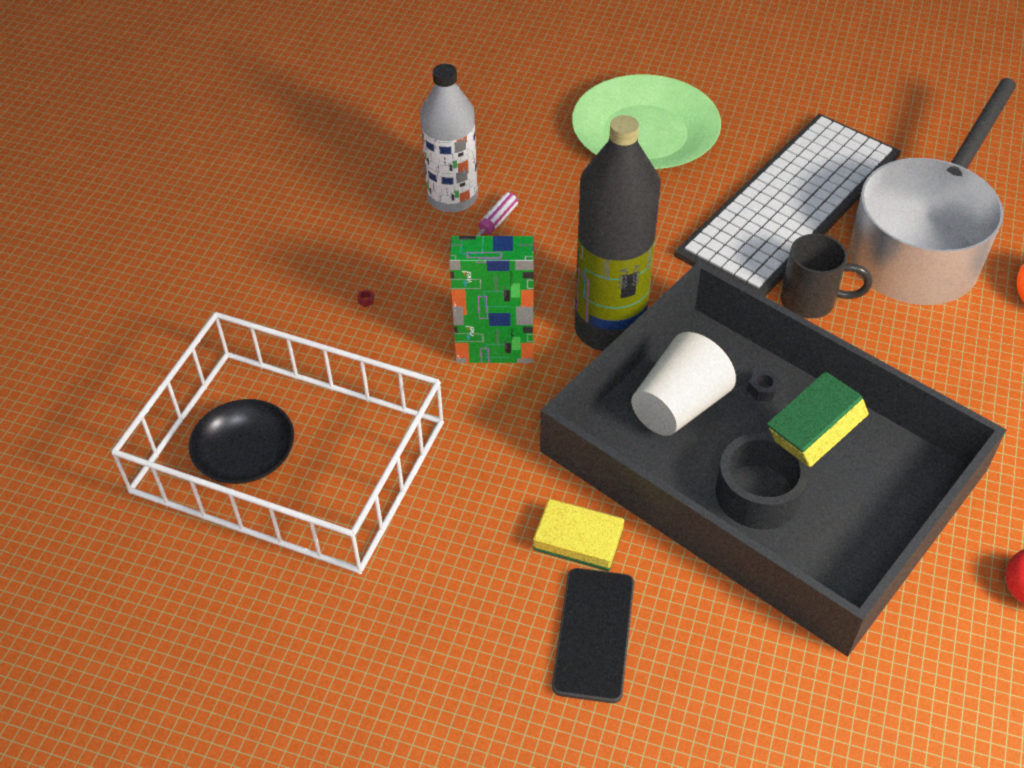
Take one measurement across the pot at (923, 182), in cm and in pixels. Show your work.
Real size: about 15.6 cm
Endpoints: (873, 171), (999, 200)
Size in the image = sqrt((999 - 873)^2 + (200 - 171)^2) = 129 px
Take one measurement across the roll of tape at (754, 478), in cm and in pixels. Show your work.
Real size: about 9.2 cm
Endpoints: (719, 468), (803, 493)
Size in the image = sqrt((803 - 719)^2 + (493 - 468)^2) = 88 px
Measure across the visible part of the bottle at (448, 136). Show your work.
Real size: about 6.6 cm
Endpoints: (422, 139), (474, 135)
Size in the image = sqrt((474 - 422)^2 + (139 - 135)^2) = 52 px
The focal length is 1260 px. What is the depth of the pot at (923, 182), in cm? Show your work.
Depth = focal length * real size / size in the image = 1260 * 15.6 / 129 = 152.4 cm
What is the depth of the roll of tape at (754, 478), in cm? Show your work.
Depth = focal length * real size / size in the image = 1260 * 9.2 / 88 = 131.7 cm
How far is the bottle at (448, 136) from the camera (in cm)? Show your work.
Depth = focal length * real size / size in the image = 1260 * 6.6 / 52 = 159.9 cm
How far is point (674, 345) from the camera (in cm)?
143.0
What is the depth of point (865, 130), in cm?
178.8
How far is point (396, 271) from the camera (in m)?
1.62
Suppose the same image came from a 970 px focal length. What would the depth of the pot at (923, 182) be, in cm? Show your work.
Depth = focal length * real size / size in the image = 970 * 15.6 / 129 = 117.3 cm
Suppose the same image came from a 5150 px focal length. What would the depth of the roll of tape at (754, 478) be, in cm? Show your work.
Depth = focal length * real size / size in the image = 5150 * 9.2 / 88 = 538.4 cm
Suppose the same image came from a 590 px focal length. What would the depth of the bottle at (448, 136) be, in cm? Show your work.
Depth = focal length * real size / size in the image = 590 * 6.6 / 52 = 74.9 cm
